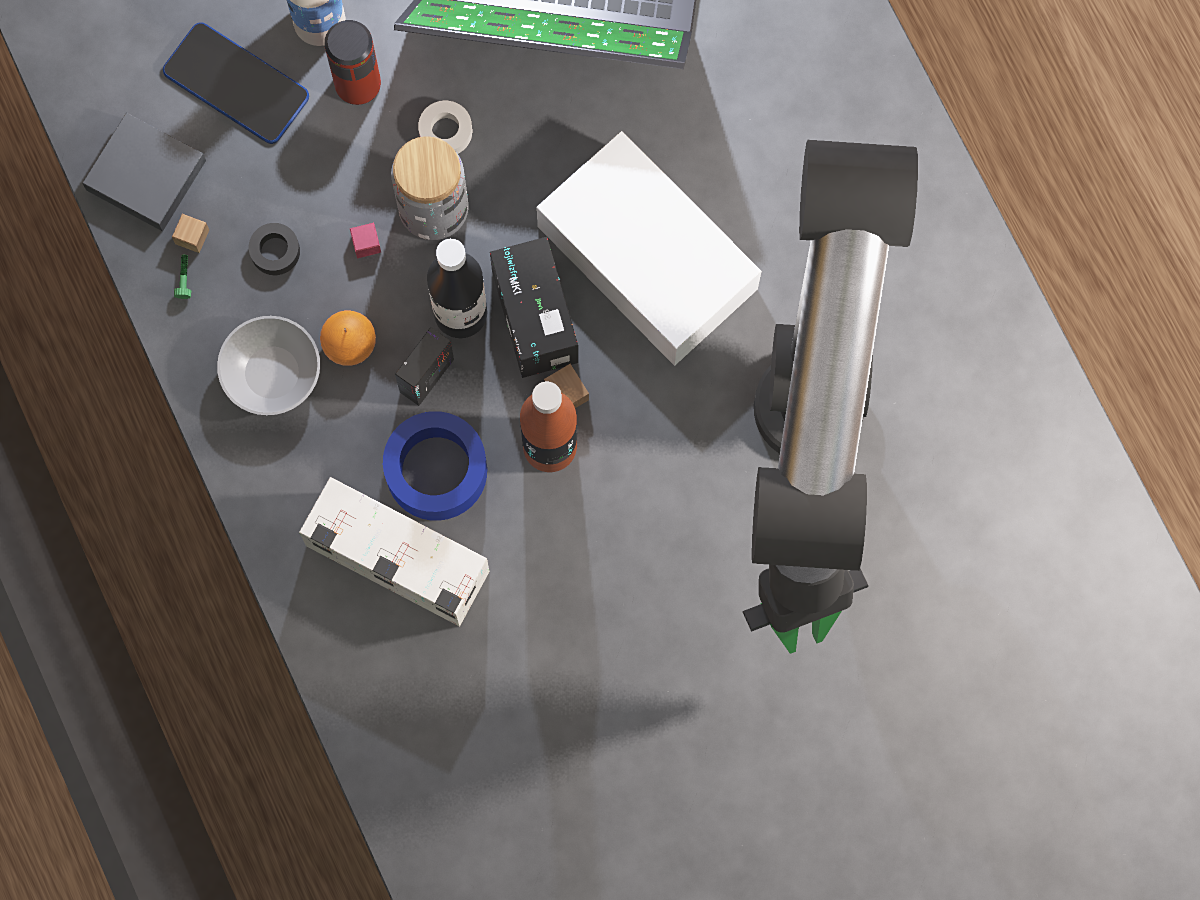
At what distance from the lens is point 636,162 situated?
3085 millimetres

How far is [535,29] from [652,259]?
0.939 feet

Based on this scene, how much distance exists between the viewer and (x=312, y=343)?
10.094 ft

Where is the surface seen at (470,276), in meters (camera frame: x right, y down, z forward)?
(-0.138, -0.184, 2.958)

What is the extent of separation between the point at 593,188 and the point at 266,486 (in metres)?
0.49

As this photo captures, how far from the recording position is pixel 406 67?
318.7cm

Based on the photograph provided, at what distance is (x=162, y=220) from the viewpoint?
3.12 m

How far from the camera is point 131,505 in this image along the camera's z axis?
145.51 inches

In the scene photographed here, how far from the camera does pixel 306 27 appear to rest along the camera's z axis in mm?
3140

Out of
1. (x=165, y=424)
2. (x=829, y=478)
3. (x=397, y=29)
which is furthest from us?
(x=165, y=424)

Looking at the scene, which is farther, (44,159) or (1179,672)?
(44,159)

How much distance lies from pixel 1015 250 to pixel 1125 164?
0.73m

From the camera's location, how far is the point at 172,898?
9.489 ft

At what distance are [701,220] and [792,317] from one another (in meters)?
0.16

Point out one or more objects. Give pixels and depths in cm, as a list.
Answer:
- bottle [548, 428]: 292.1 cm
- bolt [183, 280]: 311.5 cm

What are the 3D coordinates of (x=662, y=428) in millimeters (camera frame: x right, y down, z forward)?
(69, -24, 3093)

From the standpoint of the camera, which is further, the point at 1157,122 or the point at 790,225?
the point at 1157,122

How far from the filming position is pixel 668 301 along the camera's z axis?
10.004 ft
